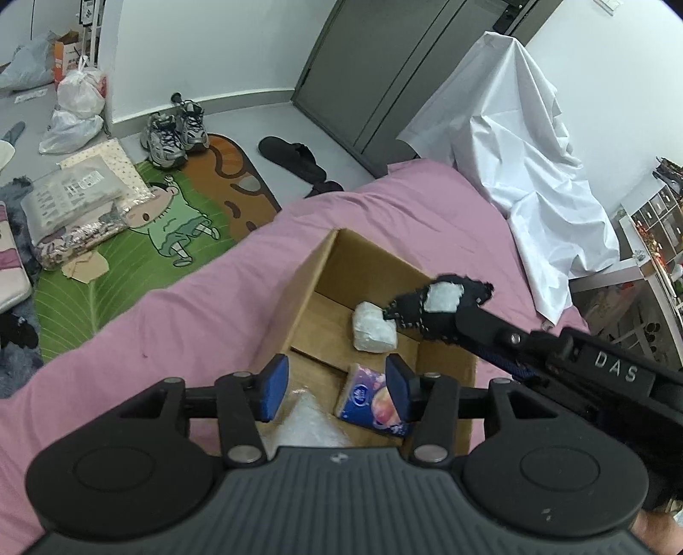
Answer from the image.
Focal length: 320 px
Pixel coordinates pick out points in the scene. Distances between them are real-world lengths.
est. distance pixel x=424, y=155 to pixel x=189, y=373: 744 mm
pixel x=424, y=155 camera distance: 750 mm
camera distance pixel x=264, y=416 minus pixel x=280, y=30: -852 mm
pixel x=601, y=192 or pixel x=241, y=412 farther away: pixel x=601, y=192
